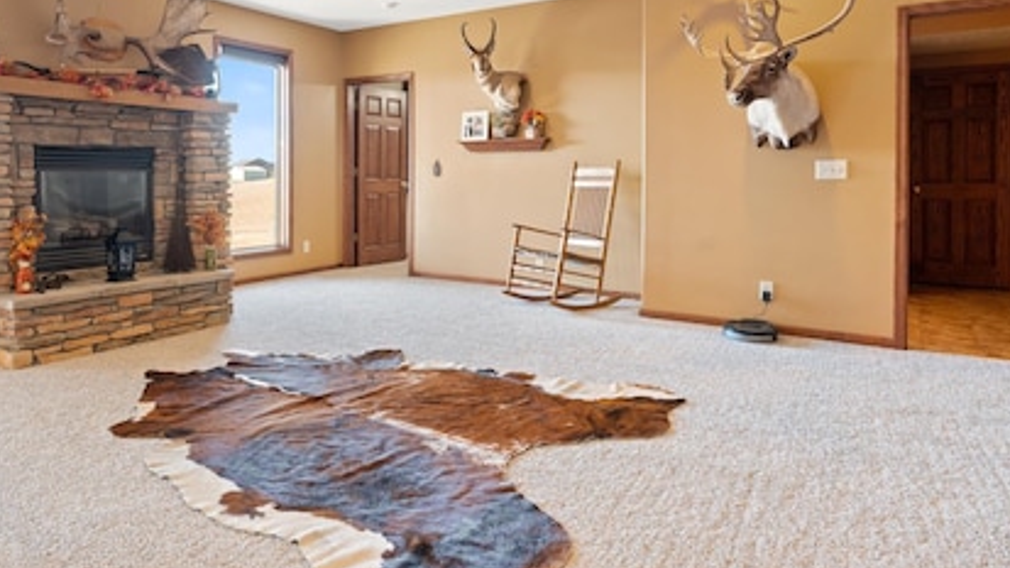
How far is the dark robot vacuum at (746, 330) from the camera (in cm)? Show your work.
Edge pixels: (721, 328), (778, 332)
Actual size: about 35.5 cm
Apparent size = sqrt((778 - 721)^2 + (332 - 328)^2) = 57 px
Focal length: about 730 px
Distance from the camera = focal length * actual size / apparent size = 730 * 35.5 / 57 = 454.6 cm
